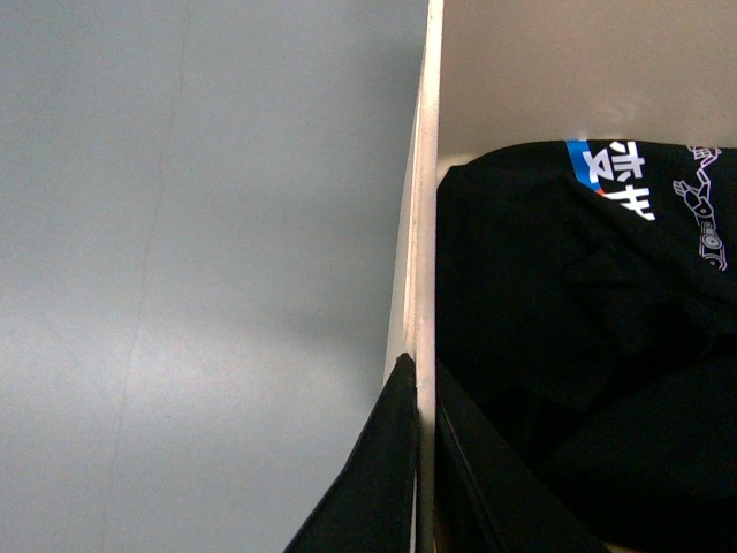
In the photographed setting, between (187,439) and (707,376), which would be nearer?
(707,376)

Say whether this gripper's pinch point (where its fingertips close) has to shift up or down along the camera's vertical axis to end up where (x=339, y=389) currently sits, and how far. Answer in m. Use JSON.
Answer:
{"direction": "down", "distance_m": 0.058}

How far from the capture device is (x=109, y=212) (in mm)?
358

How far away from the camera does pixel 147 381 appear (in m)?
0.333

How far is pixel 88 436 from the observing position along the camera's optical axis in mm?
325

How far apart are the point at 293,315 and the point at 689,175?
27.6 centimetres

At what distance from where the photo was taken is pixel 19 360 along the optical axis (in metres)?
0.336

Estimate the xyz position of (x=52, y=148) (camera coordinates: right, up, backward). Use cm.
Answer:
(-25.5, 10.9, -36.8)

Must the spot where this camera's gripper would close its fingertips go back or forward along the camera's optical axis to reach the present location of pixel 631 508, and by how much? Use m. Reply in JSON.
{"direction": "forward", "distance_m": 0.135}

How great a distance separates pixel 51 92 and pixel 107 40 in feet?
0.207

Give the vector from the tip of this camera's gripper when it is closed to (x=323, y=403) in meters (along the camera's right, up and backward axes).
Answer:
(-0.042, -0.068, -0.228)

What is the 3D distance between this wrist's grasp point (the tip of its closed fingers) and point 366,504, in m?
0.044

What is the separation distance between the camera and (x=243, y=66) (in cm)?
37.5

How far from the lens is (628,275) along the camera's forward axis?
264 mm

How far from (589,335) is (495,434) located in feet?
0.706

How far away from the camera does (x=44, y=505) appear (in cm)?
31.4

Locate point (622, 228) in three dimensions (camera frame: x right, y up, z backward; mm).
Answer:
(151, 32, -271)

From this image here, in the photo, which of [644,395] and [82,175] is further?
[82,175]

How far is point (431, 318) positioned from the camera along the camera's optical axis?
0.288ft

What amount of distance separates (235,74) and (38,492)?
0.343 metres

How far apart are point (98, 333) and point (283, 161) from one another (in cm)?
19.0

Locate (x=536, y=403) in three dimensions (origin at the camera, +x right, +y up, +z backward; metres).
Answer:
(0.093, -0.066, -0.253)

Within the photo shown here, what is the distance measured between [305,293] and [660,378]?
9.12 inches

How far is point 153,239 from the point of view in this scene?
35.3 cm

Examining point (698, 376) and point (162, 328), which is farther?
point (162, 328)
